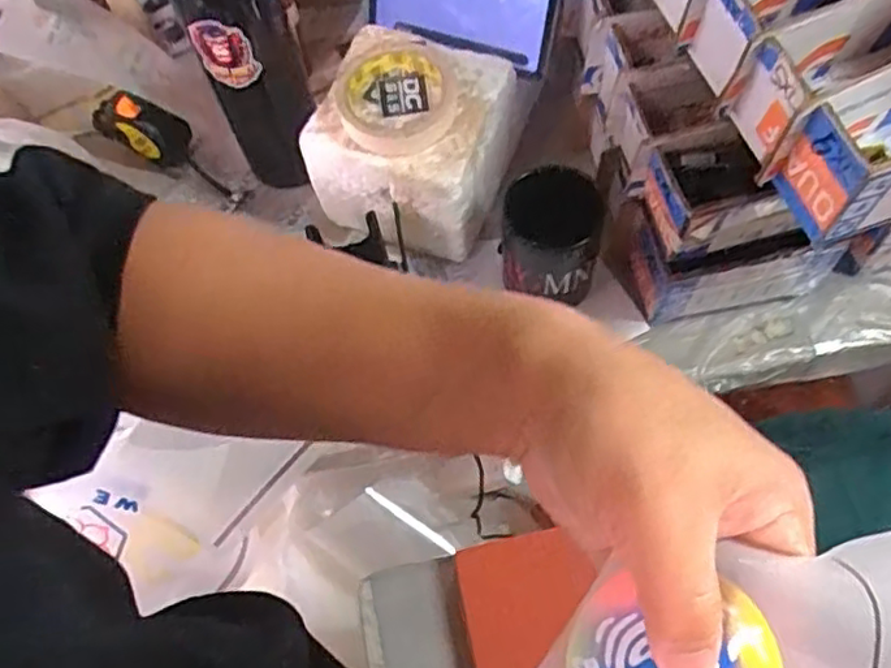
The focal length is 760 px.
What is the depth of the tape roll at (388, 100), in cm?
61.1
